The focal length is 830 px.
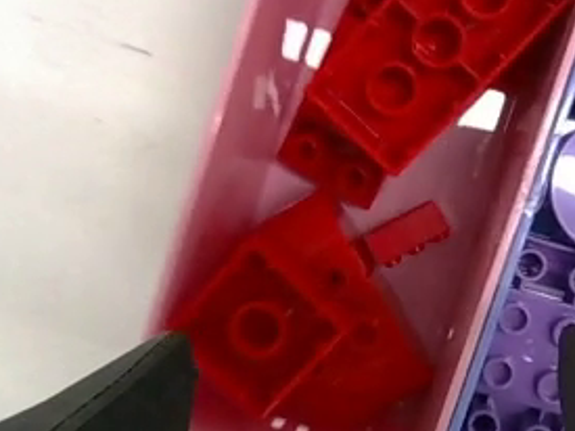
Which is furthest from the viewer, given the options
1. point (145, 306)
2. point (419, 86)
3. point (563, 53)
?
point (145, 306)

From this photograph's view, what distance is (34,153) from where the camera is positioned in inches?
10.87

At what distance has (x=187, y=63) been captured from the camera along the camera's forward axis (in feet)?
0.877

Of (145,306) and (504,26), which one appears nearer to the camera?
(504,26)

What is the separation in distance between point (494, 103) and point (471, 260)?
4.8cm

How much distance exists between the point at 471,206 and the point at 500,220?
0.049 metres

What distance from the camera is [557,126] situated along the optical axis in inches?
7.02

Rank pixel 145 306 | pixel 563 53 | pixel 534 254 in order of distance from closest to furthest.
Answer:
pixel 563 53 → pixel 534 254 → pixel 145 306

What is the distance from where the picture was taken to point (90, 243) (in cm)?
27.4

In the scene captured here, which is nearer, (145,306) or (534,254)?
(534,254)

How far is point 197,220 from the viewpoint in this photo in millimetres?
199

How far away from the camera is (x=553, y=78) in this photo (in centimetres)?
18.3

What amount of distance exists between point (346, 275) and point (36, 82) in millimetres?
125

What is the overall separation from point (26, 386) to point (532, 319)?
0.535 feet

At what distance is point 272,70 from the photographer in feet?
0.729

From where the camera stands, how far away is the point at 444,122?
0.657ft

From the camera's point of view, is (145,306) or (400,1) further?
(145,306)

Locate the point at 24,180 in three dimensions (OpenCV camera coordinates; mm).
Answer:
(-83, -11, 277)

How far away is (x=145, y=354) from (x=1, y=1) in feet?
0.598

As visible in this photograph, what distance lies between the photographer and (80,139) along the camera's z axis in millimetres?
273

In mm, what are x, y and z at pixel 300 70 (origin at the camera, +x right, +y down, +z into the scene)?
(4, -44, 252)

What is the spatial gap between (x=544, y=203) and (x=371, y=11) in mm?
70

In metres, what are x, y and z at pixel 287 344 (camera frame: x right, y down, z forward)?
(0.000, 0.031, 0.201)
